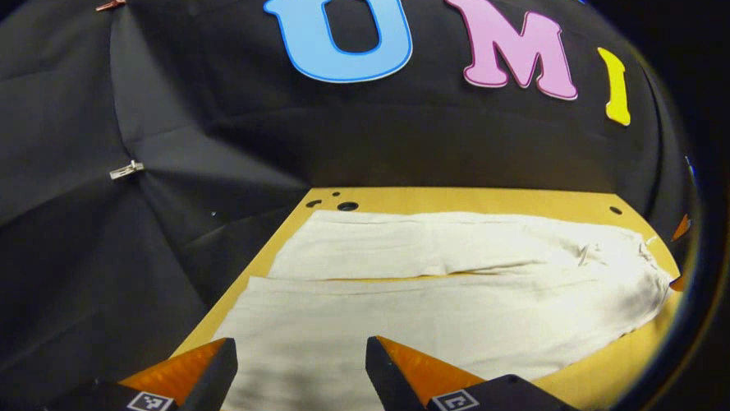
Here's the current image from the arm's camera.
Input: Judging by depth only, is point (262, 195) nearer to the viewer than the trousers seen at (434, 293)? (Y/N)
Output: N.
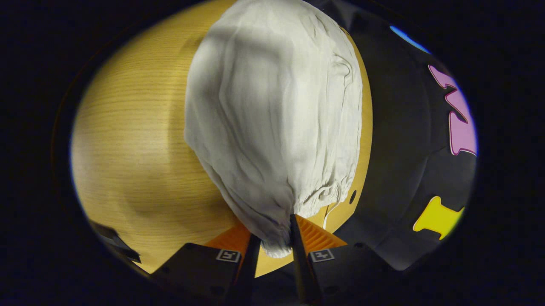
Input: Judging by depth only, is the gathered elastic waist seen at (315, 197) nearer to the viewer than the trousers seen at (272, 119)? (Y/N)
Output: N.
